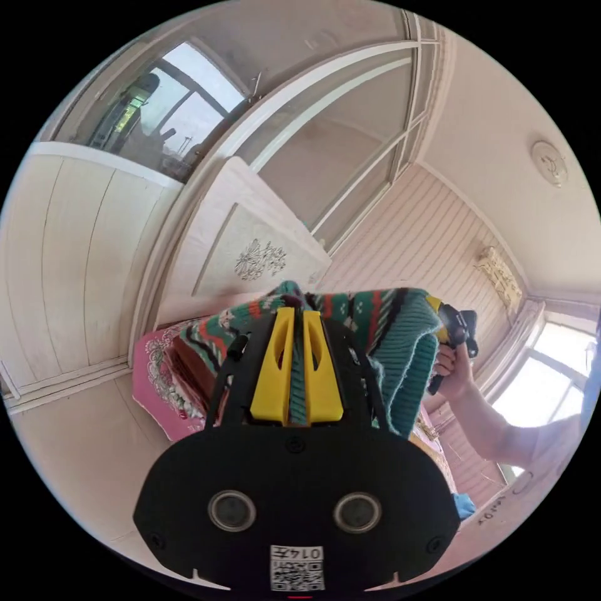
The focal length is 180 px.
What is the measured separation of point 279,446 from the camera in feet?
0.148

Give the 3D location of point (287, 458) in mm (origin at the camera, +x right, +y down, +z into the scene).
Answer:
(-5, 47, 42)

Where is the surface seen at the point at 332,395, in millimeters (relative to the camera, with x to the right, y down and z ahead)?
(12, 37, 67)

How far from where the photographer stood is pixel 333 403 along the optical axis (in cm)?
6.5

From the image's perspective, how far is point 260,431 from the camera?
4.9cm

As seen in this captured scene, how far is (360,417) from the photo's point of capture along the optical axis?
59 millimetres

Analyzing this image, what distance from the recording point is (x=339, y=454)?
0.141ft

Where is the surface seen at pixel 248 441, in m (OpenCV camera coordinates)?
(-0.018, 0.044, 0.046)

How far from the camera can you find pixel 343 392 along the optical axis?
68 mm

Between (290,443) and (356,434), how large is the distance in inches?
0.87

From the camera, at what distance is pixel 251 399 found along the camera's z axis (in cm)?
6.5

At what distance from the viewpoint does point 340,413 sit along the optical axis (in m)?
0.061

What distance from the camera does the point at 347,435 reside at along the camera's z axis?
0.048m
